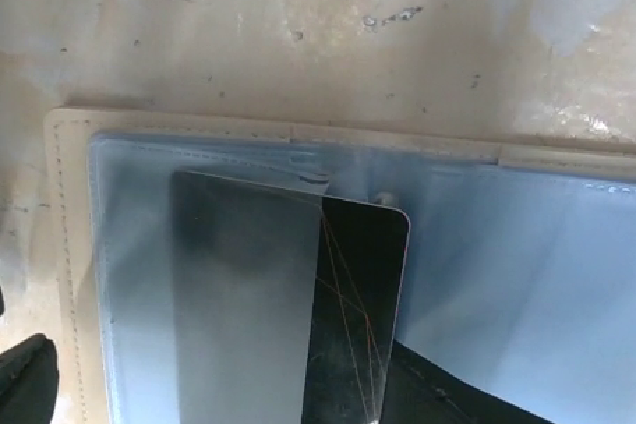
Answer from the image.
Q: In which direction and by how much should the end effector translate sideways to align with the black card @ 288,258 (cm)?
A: right 1.7
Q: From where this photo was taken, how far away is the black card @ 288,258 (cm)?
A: 13.2
